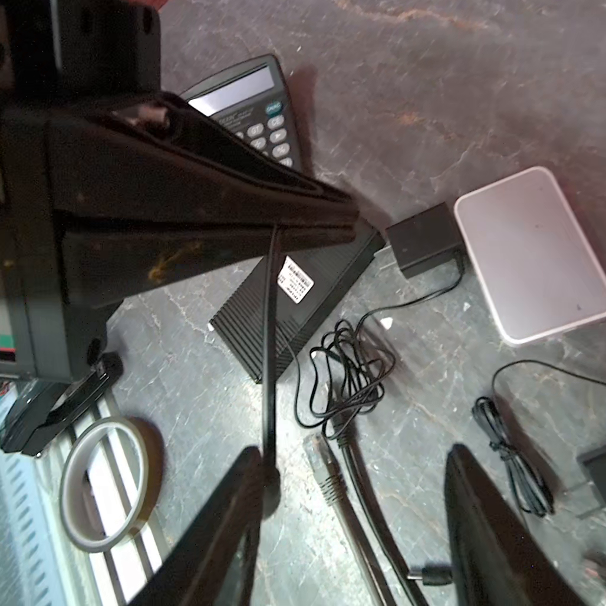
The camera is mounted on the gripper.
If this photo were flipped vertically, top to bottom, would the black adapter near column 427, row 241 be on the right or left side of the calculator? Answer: Right
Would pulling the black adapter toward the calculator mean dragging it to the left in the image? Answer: Yes
